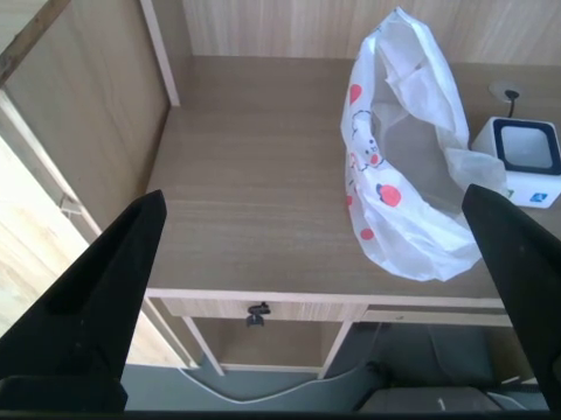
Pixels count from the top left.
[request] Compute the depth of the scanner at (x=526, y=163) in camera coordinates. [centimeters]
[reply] ~52.1cm
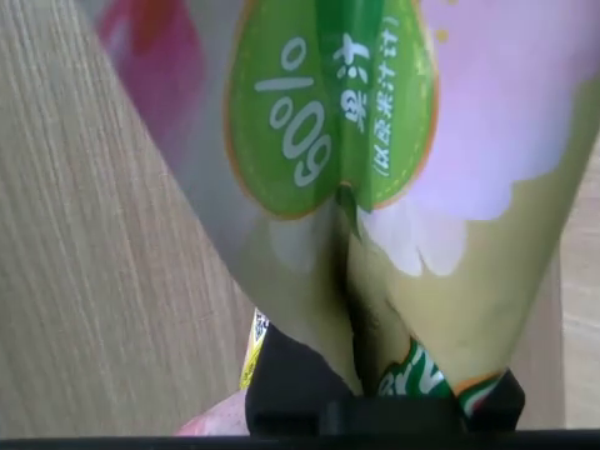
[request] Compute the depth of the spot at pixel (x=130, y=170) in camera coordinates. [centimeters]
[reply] ~22.1cm
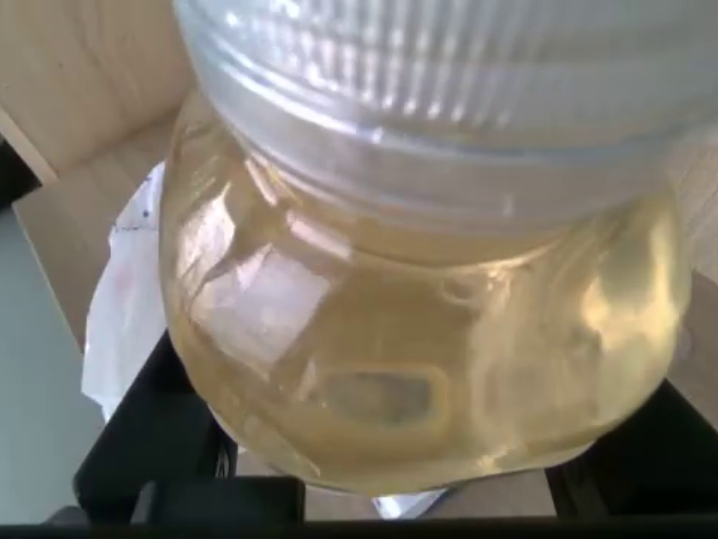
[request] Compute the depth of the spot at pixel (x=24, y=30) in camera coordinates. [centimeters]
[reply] ~50.2cm
